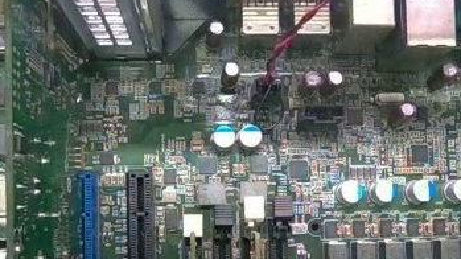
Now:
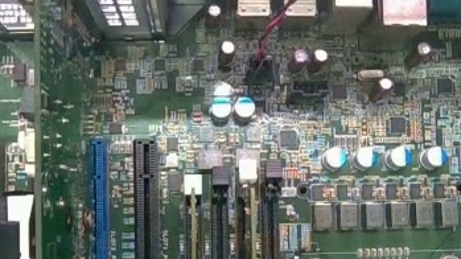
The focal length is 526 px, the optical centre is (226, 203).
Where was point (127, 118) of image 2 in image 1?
[119, 147]
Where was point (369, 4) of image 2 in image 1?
[390, 22]
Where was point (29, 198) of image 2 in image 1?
[1, 256]
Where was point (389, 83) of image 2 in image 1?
[411, 109]
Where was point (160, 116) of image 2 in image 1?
[156, 145]
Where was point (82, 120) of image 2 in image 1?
[67, 154]
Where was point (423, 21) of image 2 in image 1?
[452, 41]
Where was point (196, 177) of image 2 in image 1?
[195, 218]
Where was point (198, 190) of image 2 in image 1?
[199, 231]
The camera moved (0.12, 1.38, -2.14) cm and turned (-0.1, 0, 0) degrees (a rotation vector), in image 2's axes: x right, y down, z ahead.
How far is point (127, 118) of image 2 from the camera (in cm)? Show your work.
Match in image 1: (119, 147)
Lens distortion: small
Corrected for the turn = (119, 147) rotated by (0.1, 0, 0) degrees = (119, 146)
Disparity in y = 146 - 118 = 28 px
Pixels from centre = 146 - 203 = -57 px
Depth = (focal length * move down - pixels from centre * move ahead) / disparity = (526 * 1.38 - (-57) * (-2.14)) / 28 = (725.88 - 121.98) / 28 = 603.9 / 28 = 21.6 cm
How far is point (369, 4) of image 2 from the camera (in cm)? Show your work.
Match in image 1: (390, 22)
Lens distortion: small
Corrected for the turn = (390, 22) rotated by (0.1, 0, 0) degrees = (390, 21)
Disparity in x = 390 - 369 = 21 px
Pixels from centre = 390 - 226 = 164 px
Depth = (focal length * move right - pixels from centre * move ahead) / disparity = (526 * 0.12 - 164 * (-2.14)) / 21 = (63.12 - (-350.96)) / 21 = 414.08 / 21 = 19.7 cm
